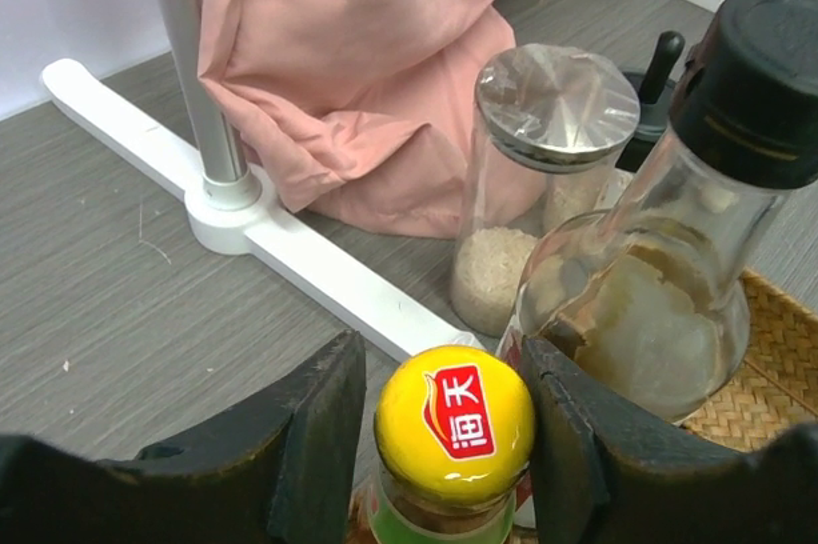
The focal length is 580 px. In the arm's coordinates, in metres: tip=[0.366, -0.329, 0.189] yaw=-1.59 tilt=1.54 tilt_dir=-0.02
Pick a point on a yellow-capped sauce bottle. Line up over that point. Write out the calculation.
Yellow-capped sauce bottle: pixel (453, 422)
Where the gripper would land: (418, 526)
Offset right in the image ~ 0.001 m
Offset up in the image ~ -0.033 m (measured in the arm's xy plane; from this camera angle, the point appears above the landing spot)
Image right, in the arm's axes = (cos(yaw), sin(yaw)) = (cos(-1.59), sin(-1.59)) = (-0.019, -1.000)
Image up, in the arm's axes = (-sin(yaw), cos(yaw)) = (1.000, -0.019)
Move = offset right * image right + offset up * image up = 0.001 * (-0.019, -1.000) + (-0.033) * (1.000, -0.019) = (-0.033, 0.000) m
Goal = tip + move = (0.366, -0.329) + (-0.033, 0.000) = (0.333, -0.329) m
Distance to move = sqrt((-0.033)**2 + 0.000**2) = 0.033 m
Lined up before the move (within 0.02 m)? 0.033 >= 0.02, so no
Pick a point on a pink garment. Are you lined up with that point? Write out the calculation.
Pink garment: pixel (350, 40)
Where the gripper would land: (418, 526)
Offset right in the image ~ -0.046 m
Offset up in the image ~ 0.188 m
Image right, in the arm's axes = (cos(yaw), sin(yaw)) = (cos(-1.59), sin(-1.59)) = (-0.019, -1.000)
Image up, in the arm's axes = (-sin(yaw), cos(yaw)) = (1.000, -0.019)
Move = offset right * image right + offset up * image up = -0.046 * (-0.019, -1.000) + 0.188 * (1.000, -0.019) = (0.189, 0.042) m
Goal = tip + move = (0.366, -0.329) + (0.189, 0.042) = (0.555, -0.287) m
Distance to move = sqrt(0.189**2 + 0.042**2) = 0.194 m
Lined up (within 0.02 m)? 0.194 >= 0.02, so no
